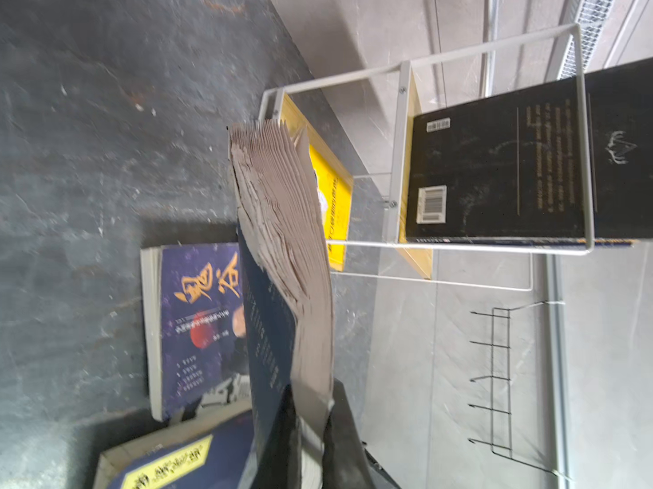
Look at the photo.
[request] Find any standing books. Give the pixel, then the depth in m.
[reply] (535, 165), 0.281 m
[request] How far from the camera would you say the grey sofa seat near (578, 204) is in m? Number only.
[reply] No grey sofa seat in this image
